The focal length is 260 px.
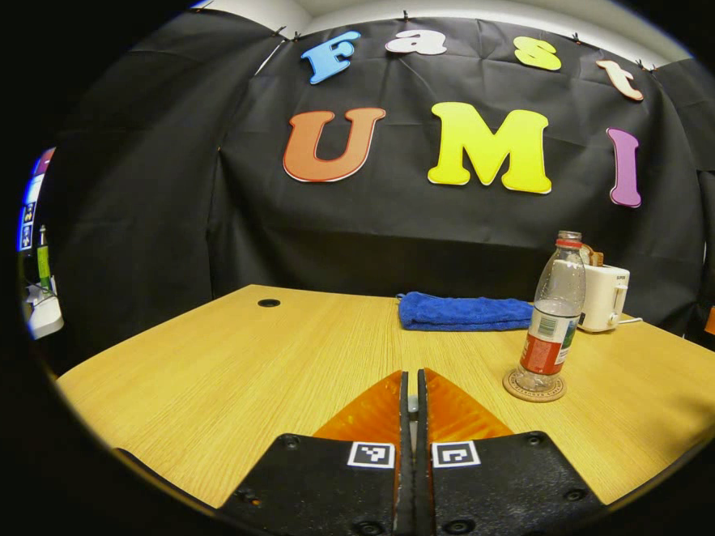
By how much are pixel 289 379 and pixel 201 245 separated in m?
0.701

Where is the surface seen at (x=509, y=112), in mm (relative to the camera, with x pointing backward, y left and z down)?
(-553, -428, -553)

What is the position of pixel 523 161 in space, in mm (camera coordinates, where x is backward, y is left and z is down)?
(-560, -448, -351)

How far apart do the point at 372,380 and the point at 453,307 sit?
0.964ft

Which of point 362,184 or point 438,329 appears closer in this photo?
point 438,329

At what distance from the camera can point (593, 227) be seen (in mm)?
519

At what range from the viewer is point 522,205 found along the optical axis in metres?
0.576

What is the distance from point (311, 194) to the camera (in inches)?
28.61

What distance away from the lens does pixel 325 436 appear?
0.084 meters

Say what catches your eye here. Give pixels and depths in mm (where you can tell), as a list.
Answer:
- folded blue towel [464,312]: 486 mm
- round coaster [534,386]: 227 mm
- clear water bottle [553,320]
- wooden table [239,376]: 281 mm

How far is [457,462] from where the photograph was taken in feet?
0.178

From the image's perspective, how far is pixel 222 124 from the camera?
0.734 meters

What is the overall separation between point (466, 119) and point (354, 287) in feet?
2.158

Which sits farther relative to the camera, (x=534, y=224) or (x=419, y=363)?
(x=534, y=224)

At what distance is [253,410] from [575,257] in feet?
1.298

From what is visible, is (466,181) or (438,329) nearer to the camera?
(438,329)

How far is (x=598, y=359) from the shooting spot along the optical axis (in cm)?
25.9

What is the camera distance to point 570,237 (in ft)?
0.681
